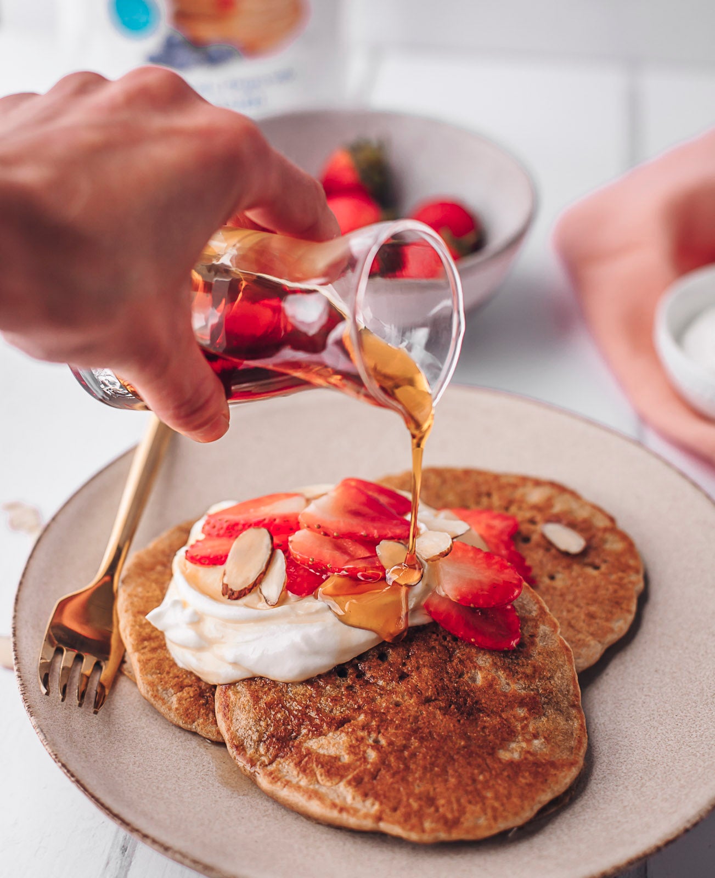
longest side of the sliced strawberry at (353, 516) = 3.6 centimeters
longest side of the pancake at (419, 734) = 10.9 centimeters
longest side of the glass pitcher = 11.5 centimeters
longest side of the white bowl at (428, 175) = 14.5 centimeters
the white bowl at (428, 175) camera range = 70.4 centimeters
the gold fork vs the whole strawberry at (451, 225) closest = the gold fork
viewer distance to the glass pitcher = 38.3 centimeters
